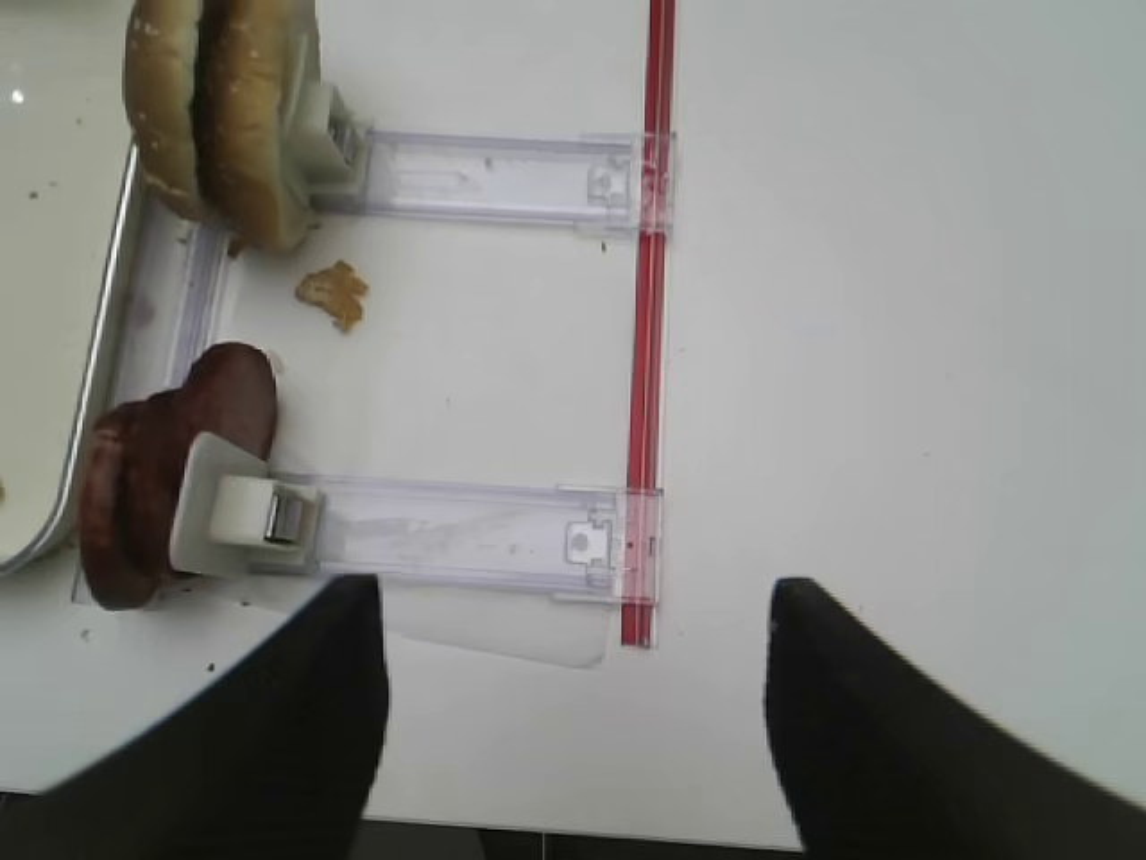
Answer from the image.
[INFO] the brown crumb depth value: 31.8 centimetres
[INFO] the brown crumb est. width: 2.4 centimetres
